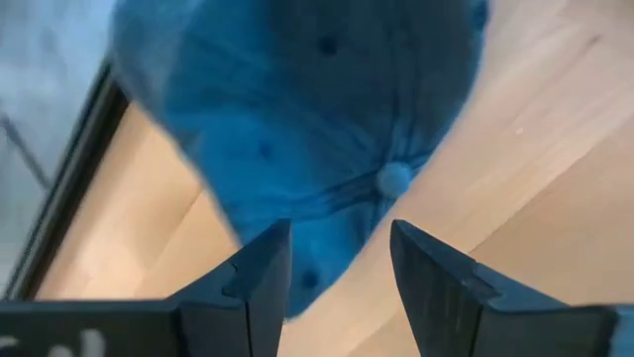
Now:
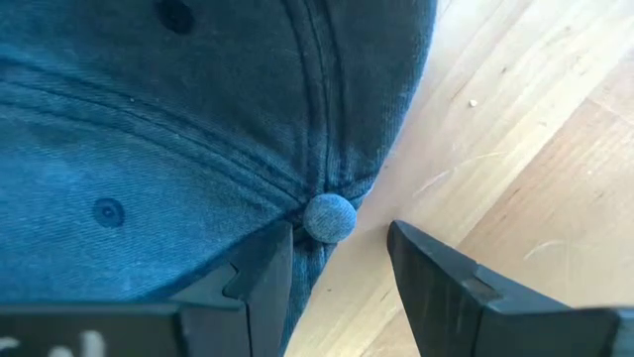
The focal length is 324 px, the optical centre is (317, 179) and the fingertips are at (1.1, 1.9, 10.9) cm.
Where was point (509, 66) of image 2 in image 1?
[549, 111]
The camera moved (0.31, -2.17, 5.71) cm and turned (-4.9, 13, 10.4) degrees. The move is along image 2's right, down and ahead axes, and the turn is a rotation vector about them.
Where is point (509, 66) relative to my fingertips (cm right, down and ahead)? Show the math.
Match in image 1: (549, 111)
Lens distortion: small
With the camera's turn undone = (549, 111) rotated by (4.9, -13, -10.4) degrees = (440, 60)
Shift in x = 440 - 509 = -69 px
Pixels from centre = 440 - 317 = 123 px
Depth = (focal length * move right - pixels from centre * move ahead) / shift = (324 * 0.31 - 123 * 5.71) / (-69) = (100.44 - 702.33) / (-69) = -601.89 / (-69) = 8.7 cm
Right of the camera = (x - centre x) * depth / focal length = (509 - 317) * 8.7 / 324 = 5.2 cm
Down from the camera = (y - centre y) * depth / focal length = (66 - 179) * 8.7 / 324 = -3.0 cm
Offset = (right, down, depth) - fingertips = (5.2, -3.0, 8.7) - (1.1, 1.9, 10.9) = (4.1, -4.9, -2.2) cm
Would the fingertips close on that exact spot? no
